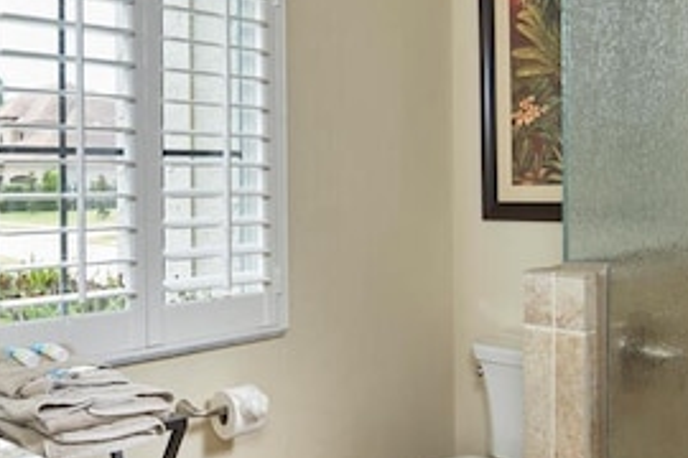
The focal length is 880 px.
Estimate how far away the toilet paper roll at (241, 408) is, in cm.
213.9
